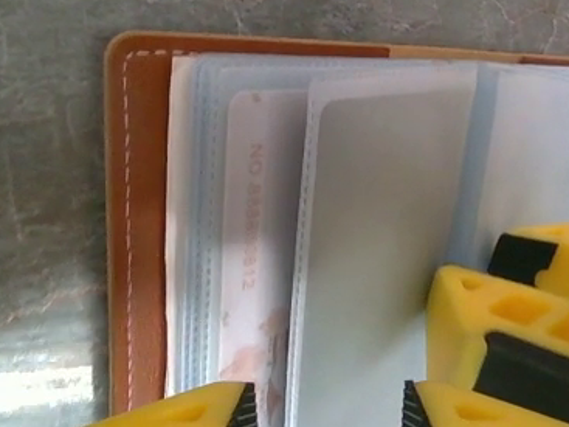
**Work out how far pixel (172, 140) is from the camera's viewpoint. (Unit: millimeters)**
105

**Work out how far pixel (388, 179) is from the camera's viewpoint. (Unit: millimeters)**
125

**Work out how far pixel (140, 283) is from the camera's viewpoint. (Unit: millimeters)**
111

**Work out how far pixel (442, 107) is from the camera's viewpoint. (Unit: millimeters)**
129

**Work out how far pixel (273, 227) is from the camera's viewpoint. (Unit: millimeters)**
118

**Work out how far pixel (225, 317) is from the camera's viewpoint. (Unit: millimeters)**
117

